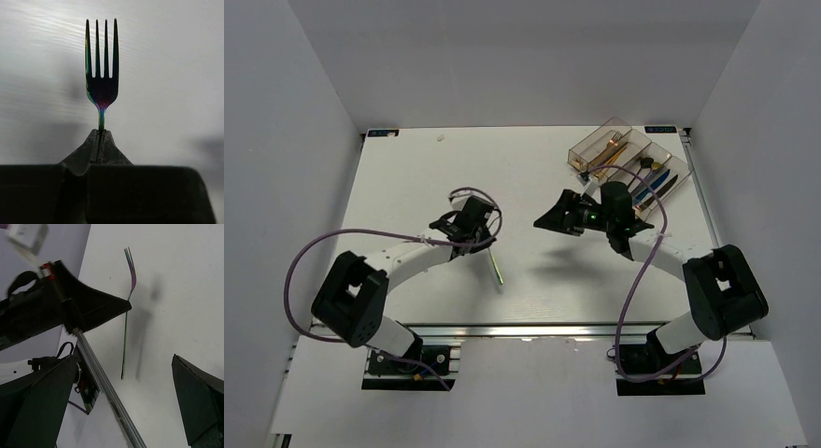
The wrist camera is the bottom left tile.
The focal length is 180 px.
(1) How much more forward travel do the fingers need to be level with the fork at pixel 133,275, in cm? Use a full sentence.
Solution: Along the tool axis, the fork at pixel 133,275 sits beyond the tool tip by 26.6 centimeters.
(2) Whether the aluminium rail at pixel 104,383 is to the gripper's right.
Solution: No.
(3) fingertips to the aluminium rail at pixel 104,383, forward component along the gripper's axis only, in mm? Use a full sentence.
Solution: The remaining forward travel before the fingers are even with the aluminium rail at pixel 104,383 is 120 millimeters.
